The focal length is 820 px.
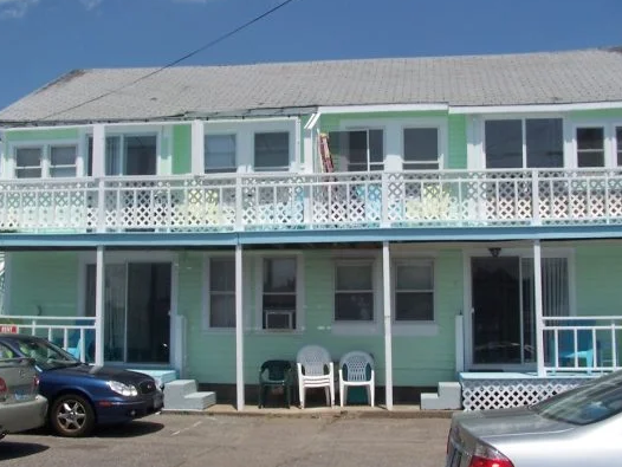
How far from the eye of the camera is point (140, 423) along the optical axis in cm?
1331

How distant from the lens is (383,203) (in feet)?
47.2

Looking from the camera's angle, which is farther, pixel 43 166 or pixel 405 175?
pixel 43 166

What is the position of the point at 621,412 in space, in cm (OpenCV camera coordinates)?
(176, 101, 463)

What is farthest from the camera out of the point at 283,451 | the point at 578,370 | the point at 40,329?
the point at 40,329

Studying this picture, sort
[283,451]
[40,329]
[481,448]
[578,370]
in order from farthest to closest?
[40,329], [578,370], [283,451], [481,448]

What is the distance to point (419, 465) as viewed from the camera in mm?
9712

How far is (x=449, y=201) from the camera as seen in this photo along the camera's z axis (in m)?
14.6

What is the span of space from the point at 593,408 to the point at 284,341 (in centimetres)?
1148

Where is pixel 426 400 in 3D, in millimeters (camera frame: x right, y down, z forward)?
(1994, 2884, 14143)

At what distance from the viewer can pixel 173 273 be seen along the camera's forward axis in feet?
54.9

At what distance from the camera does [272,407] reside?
14.9 metres

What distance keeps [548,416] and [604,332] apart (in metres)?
10.8

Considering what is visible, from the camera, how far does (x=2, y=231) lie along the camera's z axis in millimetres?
15684

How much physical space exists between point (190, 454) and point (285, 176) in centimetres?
576

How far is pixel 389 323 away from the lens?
14.3 m

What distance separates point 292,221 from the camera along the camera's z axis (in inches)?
579

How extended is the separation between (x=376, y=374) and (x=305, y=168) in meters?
4.22

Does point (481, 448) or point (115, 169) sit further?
point (115, 169)

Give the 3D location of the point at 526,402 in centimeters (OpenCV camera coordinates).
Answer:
(367, 287, 1389)

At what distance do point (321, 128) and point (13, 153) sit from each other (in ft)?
21.7

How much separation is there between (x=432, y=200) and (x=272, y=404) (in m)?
4.77
